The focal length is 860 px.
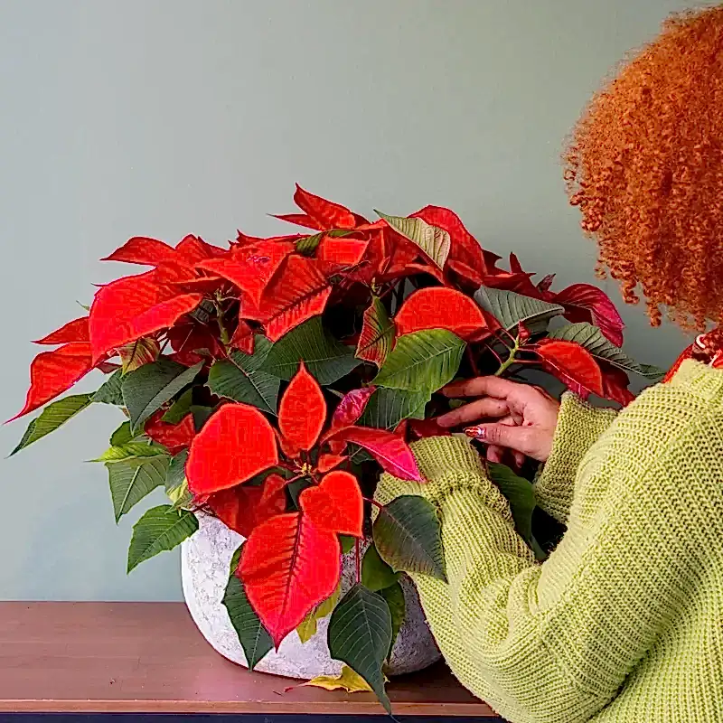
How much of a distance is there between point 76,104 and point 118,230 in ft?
0.52

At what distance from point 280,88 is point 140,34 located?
0.18m

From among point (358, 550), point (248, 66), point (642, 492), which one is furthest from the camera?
point (248, 66)

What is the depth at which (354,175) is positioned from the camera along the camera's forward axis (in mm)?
1065

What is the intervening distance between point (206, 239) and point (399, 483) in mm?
471

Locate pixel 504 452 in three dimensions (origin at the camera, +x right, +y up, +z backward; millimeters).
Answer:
(142, -90, -847)

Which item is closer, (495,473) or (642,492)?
(642,492)

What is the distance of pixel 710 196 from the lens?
0.65m

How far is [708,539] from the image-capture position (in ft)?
1.90

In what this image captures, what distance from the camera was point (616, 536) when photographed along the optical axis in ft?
1.94

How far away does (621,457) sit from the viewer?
1.99 ft

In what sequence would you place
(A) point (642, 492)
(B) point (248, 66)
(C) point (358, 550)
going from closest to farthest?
(A) point (642, 492) → (C) point (358, 550) → (B) point (248, 66)

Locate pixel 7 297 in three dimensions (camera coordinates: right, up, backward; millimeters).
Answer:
(-441, 79, -1065)

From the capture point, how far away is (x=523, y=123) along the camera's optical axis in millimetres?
1066

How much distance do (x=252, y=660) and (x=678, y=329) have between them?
705mm

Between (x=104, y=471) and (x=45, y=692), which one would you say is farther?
(x=104, y=471)

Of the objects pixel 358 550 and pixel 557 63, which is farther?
pixel 557 63

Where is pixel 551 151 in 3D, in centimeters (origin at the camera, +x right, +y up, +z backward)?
(24, 26, -107)

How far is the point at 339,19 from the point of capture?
3.40ft

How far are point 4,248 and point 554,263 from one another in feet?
2.26

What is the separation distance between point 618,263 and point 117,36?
2.20 ft

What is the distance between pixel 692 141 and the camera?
0.64 m

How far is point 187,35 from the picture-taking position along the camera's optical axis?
3.38 feet
